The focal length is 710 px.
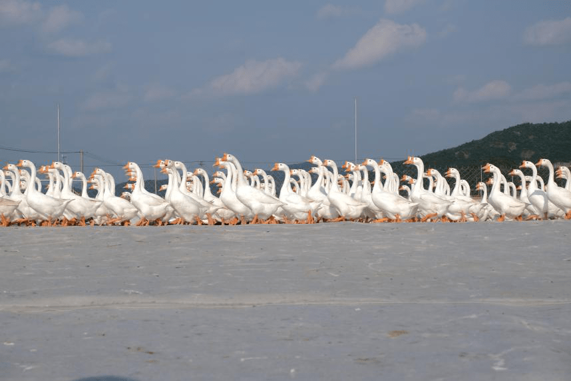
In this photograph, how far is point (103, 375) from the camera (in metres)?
4.42

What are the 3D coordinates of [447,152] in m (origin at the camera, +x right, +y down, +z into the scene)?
(11.93, -2.77, 52.28)

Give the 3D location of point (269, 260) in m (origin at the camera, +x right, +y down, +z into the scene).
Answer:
(-0.20, 0.88, 8.90)

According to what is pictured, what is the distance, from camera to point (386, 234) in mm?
11188

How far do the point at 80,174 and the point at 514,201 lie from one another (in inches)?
490

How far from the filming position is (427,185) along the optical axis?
129 feet

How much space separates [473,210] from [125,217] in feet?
29.7

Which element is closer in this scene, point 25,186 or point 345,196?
point 345,196

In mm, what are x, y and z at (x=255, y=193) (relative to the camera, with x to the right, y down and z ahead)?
(-640, 65, 15344)

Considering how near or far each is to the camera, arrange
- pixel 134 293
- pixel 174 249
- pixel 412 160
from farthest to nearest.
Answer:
pixel 412 160
pixel 174 249
pixel 134 293

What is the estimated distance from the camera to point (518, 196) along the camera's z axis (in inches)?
1391

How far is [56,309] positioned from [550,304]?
4.65 metres

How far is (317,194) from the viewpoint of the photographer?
18609mm

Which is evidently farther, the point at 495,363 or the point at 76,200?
the point at 76,200

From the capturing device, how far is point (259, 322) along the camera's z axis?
5.94m

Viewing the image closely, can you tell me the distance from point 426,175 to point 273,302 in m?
16.6

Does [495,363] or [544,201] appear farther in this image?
[544,201]

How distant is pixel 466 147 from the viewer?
53.9 meters

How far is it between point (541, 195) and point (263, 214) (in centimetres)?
738

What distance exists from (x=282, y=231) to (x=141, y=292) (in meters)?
4.72

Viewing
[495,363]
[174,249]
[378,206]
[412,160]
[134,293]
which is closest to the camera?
[495,363]

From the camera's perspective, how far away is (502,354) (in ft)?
15.7

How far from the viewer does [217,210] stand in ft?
57.7
